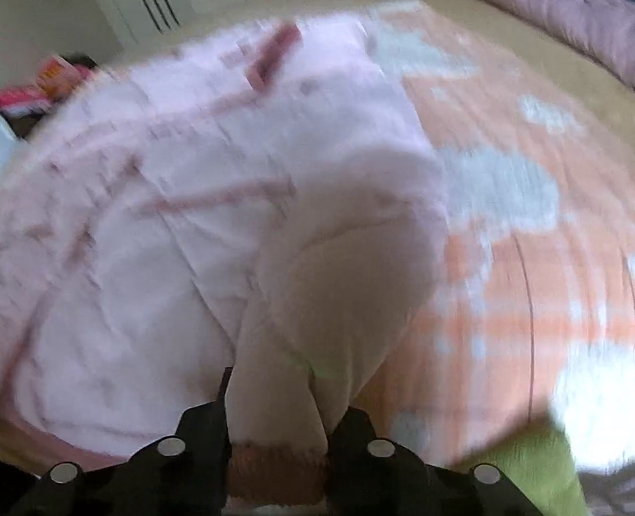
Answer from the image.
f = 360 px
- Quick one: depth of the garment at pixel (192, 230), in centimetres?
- approximately 20.7 cm
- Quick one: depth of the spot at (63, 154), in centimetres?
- approximately 38.9 cm
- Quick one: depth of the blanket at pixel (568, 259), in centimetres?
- approximately 16.3 cm
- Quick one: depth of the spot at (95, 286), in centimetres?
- approximately 19.6 cm
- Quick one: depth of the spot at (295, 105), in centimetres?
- approximately 29.9 cm
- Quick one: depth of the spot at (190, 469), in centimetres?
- approximately 6.4 cm
